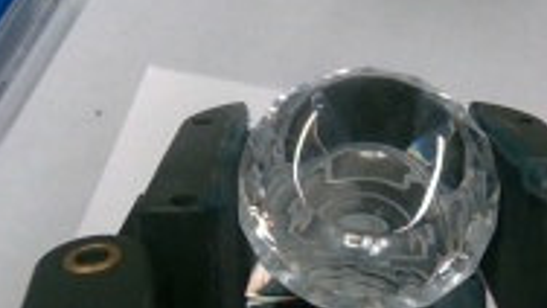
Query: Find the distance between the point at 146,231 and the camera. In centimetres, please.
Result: approximately 8.1 cm
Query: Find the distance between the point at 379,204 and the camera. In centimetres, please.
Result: approximately 9.3 cm
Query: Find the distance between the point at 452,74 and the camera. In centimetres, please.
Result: approximately 16.7 cm
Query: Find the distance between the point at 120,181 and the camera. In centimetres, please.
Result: approximately 15.3 cm
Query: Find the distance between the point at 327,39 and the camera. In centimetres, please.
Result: approximately 17.5 cm
